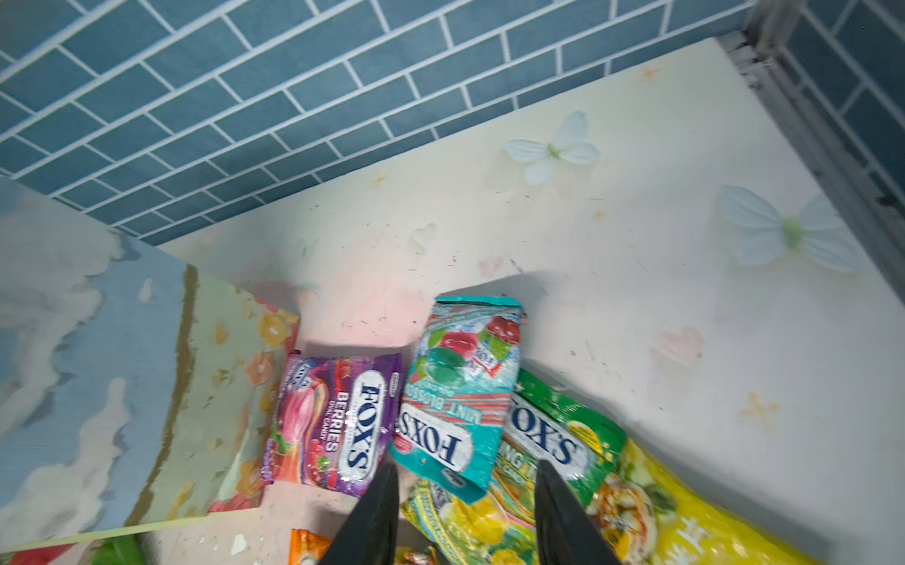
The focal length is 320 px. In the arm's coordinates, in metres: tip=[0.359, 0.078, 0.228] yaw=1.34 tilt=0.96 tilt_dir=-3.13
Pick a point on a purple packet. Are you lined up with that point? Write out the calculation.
Purple packet: at (337, 407)
Going straight down, the gripper lands at: (536, 465)
Gap right in the picture ≈ -0.194 m
Gap up in the picture ≈ 0.048 m
Picture right, in the arm's axes = (cos(yaw), sin(yaw)) = (cos(1.34), sin(1.34)) = (0.229, 0.973)
Picture up, in the arm's axes = (-sin(yaw), cos(yaw)) = (-0.973, 0.229)
Move = gap right × picture right + gap up × picture up = -0.194 × (0.229, 0.973) + 0.048 × (-0.973, 0.229) = (-0.091, -0.178) m
Target = tip + move = (0.359, 0.078) + (-0.091, -0.178) = (0.268, -0.100) m
Length of the move = √((-0.091)² + (-0.178)²) = 0.200 m
Lined up (within 0.02 m)? 0.200 ≥ 0.02, so no
